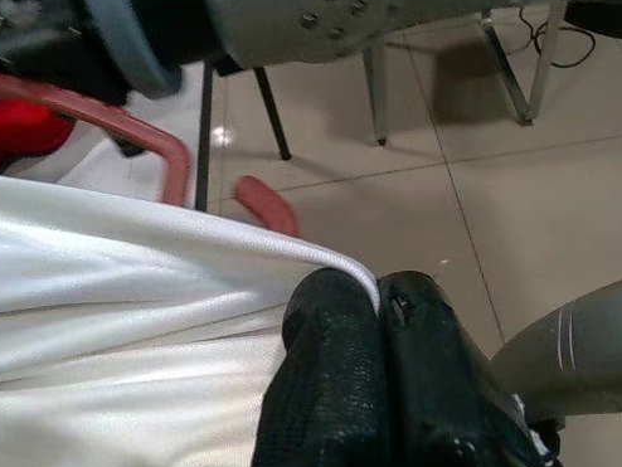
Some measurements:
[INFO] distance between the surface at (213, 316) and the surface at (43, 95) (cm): 10.2
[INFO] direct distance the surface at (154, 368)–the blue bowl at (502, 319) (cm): Not visible.
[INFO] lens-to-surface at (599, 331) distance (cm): 36.2
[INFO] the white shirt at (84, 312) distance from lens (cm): 11.7
